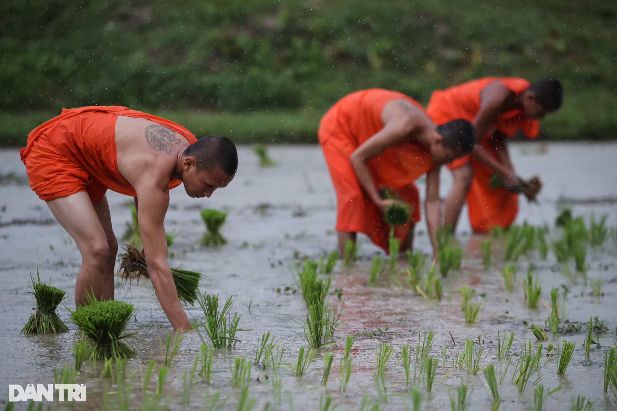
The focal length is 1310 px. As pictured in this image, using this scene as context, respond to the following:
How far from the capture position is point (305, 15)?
4187cm

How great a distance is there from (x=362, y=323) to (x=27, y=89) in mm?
26920

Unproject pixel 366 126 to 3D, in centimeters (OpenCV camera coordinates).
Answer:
(49, -67, 1114)

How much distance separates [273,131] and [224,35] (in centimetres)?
1019

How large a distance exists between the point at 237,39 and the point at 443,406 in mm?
34853

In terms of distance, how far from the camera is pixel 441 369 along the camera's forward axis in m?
6.07

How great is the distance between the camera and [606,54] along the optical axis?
44.0 metres

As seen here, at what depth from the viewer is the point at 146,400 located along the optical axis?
185 inches

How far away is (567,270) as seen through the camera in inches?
393

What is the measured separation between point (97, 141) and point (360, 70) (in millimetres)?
33475

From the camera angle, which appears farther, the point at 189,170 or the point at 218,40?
the point at 218,40

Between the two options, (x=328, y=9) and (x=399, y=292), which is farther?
(x=328, y=9)

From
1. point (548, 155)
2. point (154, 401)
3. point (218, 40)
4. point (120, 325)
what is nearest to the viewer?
point (154, 401)

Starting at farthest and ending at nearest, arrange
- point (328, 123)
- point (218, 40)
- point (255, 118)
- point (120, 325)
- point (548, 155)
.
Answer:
1. point (218, 40)
2. point (255, 118)
3. point (548, 155)
4. point (328, 123)
5. point (120, 325)

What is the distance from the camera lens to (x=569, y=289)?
376 inches

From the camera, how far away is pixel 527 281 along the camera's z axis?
10.3m

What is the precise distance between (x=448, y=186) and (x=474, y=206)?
5.86 metres

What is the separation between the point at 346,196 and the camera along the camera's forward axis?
432 inches

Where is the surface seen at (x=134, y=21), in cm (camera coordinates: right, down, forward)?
(-531, -562, 3987)

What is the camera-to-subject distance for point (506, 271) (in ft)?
30.5

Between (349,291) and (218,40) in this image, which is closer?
(349,291)

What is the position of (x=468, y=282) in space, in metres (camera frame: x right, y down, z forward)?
(1.23, 0.59, 10.06)

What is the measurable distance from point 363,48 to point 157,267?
115ft
